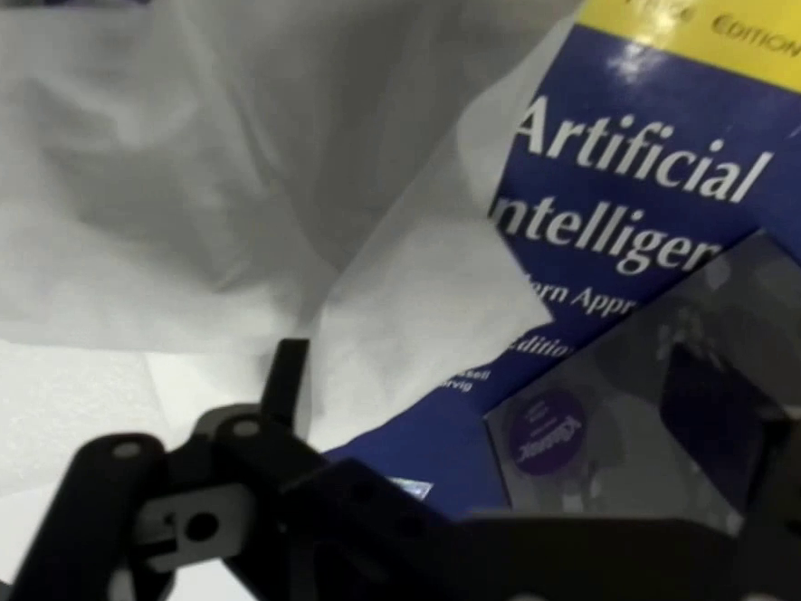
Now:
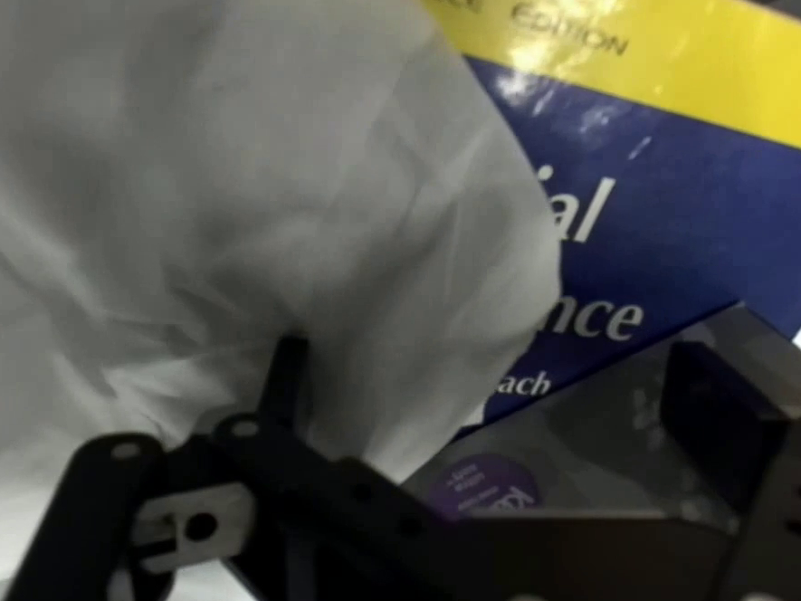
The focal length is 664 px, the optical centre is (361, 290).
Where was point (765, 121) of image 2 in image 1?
out of view
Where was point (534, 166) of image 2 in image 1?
[708, 139]
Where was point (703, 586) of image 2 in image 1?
on the gripper
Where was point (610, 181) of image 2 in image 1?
[769, 154]
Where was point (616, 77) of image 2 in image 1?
[785, 72]
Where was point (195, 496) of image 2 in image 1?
on the gripper
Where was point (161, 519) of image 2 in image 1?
on the gripper
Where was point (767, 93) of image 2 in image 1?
out of view
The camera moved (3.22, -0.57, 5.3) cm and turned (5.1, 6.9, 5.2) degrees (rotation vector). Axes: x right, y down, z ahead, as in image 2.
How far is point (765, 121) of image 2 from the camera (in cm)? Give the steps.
Same point in image 1: out of view, so can't triangulate
Depth ≈ 15.3 cm
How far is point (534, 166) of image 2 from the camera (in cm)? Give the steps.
Same point in image 1: (708, 139)
Lens distortion: small
With the camera's turn undone = (708, 139) rotated by (-5.1, -6.9, -5.2) degrees = (596, 181)
Parallax in x = 596 - 534 = 62 px
Pixels from centre = 596 - 361 = 235 px
Depth = (focal length × move right - pixels from centre × move ahead) / parallax = (664 × 3.22 - 235 × 5.3) / 62 = (2138.08 - 1245.5) / 62 = 892.58 / 62 = 14.4 cm
